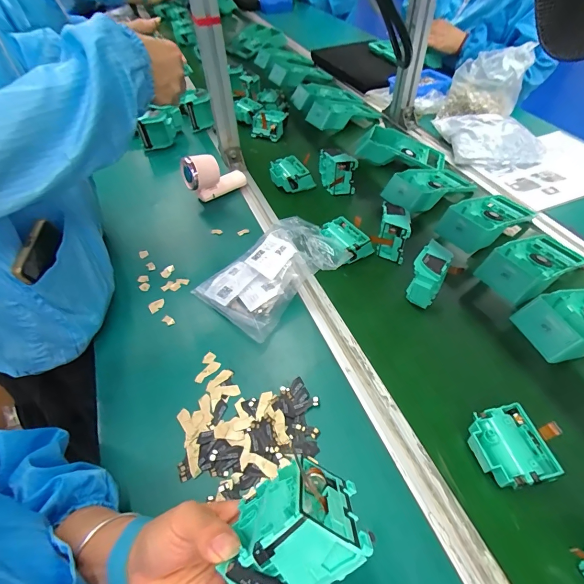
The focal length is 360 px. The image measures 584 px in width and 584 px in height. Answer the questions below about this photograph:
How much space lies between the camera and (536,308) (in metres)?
0.46

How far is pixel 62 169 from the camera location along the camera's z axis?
0.33 meters

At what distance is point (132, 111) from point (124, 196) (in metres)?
0.43

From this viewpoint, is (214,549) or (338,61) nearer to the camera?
(214,549)

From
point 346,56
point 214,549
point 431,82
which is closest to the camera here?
point 214,549

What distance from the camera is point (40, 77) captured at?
12.76 inches

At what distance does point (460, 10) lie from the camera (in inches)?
42.47

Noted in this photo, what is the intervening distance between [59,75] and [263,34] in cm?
122.2

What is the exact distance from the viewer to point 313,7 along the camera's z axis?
182.4cm

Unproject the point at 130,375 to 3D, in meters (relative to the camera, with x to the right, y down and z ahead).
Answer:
(-0.214, 0.111, 0.469)

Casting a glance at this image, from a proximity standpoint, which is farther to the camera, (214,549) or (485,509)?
(485,509)

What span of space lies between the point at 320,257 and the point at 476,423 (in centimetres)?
29.1

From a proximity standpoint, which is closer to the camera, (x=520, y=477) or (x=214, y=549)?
(x=214, y=549)

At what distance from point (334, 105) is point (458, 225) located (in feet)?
1.76

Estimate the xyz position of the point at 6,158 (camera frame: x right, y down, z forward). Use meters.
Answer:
(-0.232, -0.108, 0.293)

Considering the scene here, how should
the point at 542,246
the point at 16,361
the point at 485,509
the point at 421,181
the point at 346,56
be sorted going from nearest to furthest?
the point at 485,509
the point at 16,361
the point at 542,246
the point at 421,181
the point at 346,56

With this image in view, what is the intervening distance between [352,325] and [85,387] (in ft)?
1.37

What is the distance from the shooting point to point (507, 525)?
0.35m

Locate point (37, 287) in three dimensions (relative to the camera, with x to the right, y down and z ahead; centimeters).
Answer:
(-29.3, -0.4, 41.1)

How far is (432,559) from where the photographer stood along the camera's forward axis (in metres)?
0.32

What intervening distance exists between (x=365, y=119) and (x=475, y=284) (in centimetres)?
56.6

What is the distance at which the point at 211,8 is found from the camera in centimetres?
76.6

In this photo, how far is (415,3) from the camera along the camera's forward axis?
738 mm
